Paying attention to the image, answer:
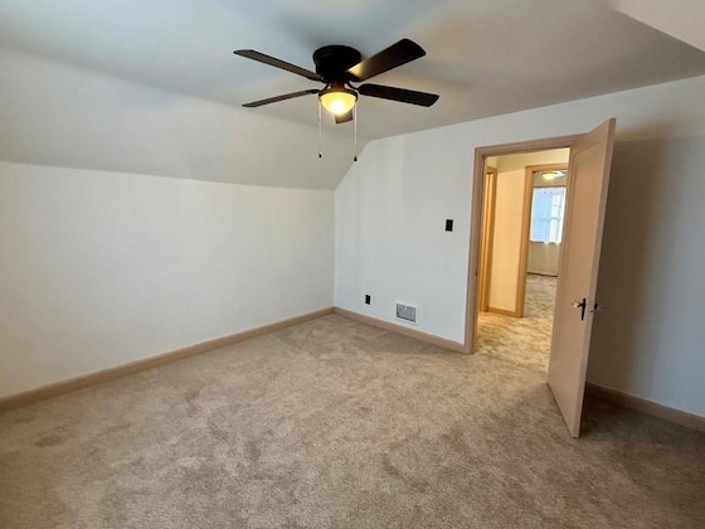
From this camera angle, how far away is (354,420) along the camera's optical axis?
93.0 inches

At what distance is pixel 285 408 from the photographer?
2502mm

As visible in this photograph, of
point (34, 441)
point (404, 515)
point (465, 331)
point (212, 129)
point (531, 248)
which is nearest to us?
point (404, 515)

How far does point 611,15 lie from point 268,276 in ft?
11.7

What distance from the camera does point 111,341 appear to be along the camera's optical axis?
2907 mm

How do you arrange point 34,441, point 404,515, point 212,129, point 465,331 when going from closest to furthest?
point 404,515, point 34,441, point 212,129, point 465,331

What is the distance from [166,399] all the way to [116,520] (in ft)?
3.47

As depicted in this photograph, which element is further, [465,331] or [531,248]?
[531,248]

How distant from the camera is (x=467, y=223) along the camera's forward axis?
3273 millimetres

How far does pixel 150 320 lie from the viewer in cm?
312

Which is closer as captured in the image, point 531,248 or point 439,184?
point 439,184

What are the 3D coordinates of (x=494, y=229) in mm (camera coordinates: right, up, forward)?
(2014, 498, 4629)

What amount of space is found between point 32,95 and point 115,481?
233 cm

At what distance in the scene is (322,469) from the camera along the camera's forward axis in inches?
75.7

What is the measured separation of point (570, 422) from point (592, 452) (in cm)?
20

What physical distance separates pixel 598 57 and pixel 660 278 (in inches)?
62.5

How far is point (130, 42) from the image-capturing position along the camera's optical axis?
174 cm

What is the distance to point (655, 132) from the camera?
224cm

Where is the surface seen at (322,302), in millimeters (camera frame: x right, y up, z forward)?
(-400, -523, 4624)

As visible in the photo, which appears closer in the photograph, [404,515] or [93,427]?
[404,515]

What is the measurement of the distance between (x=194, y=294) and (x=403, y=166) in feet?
8.51

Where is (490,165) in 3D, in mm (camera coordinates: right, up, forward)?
(1886, 1353, 4425)

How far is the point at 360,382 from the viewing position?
113 inches
